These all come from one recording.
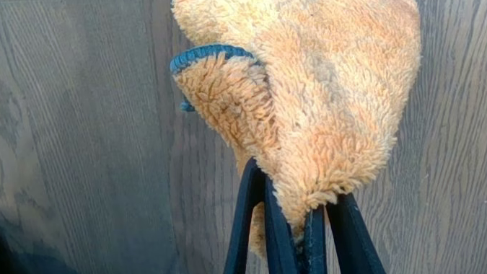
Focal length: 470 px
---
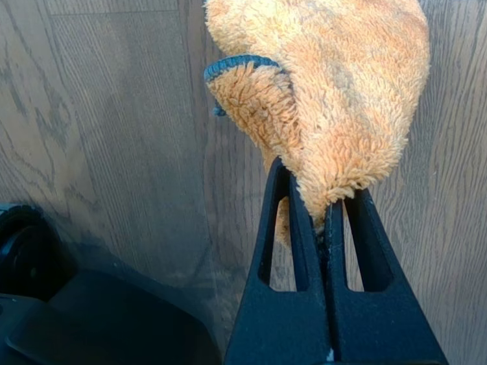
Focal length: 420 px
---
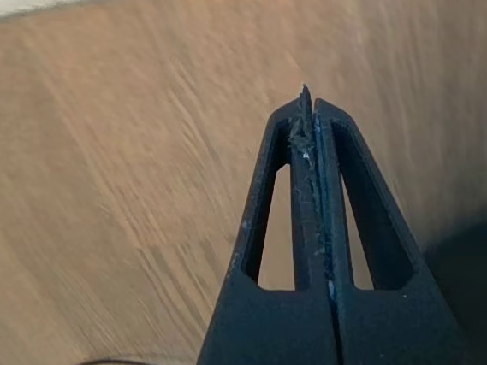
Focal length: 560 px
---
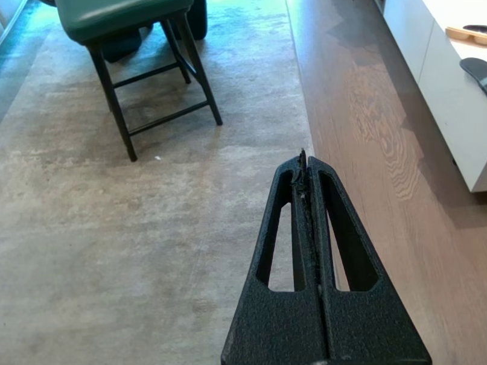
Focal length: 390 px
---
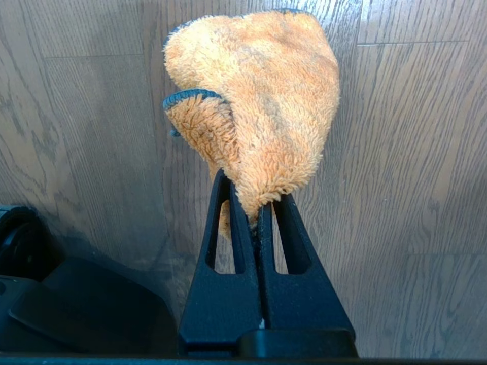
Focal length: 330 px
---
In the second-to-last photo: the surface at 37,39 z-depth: 2453 mm.
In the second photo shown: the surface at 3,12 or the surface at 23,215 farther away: The surface at 23,215.
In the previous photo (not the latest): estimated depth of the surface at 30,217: 1552 mm.
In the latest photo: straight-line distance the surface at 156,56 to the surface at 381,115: 295 mm.
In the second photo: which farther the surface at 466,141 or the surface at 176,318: The surface at 176,318.
